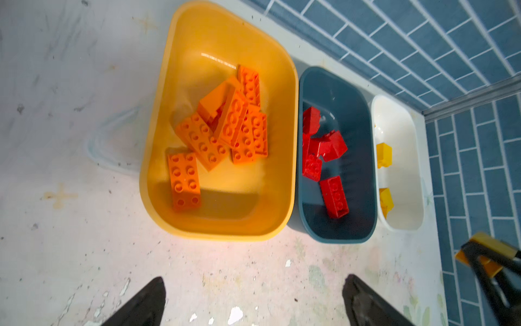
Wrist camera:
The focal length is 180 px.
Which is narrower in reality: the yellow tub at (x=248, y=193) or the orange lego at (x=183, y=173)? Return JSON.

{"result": "orange lego"}

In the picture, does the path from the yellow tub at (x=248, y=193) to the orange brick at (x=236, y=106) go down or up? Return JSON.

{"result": "up"}

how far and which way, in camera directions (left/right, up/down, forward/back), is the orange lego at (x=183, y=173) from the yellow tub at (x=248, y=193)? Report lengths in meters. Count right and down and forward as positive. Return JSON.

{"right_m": -0.077, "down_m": -0.026, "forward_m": -0.046}

